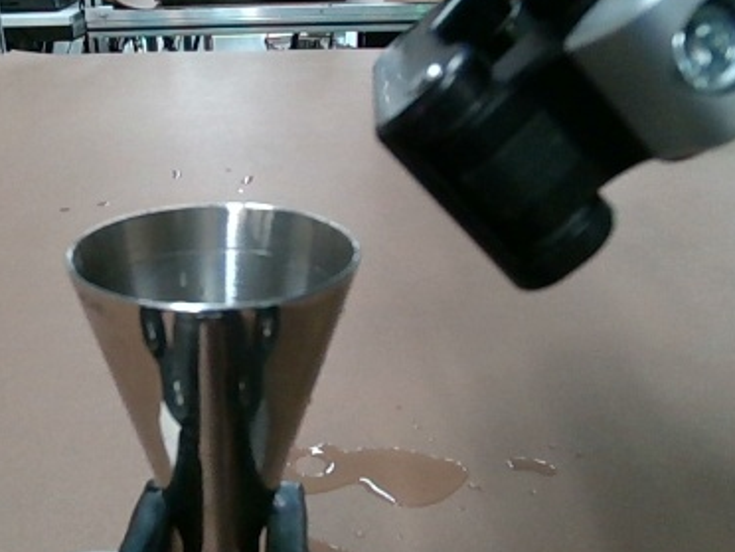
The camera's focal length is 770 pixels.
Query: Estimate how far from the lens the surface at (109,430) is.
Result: 34.4 centimetres
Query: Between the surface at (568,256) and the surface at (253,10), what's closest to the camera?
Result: the surface at (568,256)
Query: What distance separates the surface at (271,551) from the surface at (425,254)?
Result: 40.6 centimetres
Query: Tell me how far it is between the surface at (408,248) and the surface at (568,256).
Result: 38.6 centimetres
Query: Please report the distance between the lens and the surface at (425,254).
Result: 53.0 centimetres
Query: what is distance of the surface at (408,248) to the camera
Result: 53.6 centimetres
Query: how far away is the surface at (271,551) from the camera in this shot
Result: 13.4 centimetres
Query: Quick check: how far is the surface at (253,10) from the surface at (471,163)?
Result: 168.8 centimetres
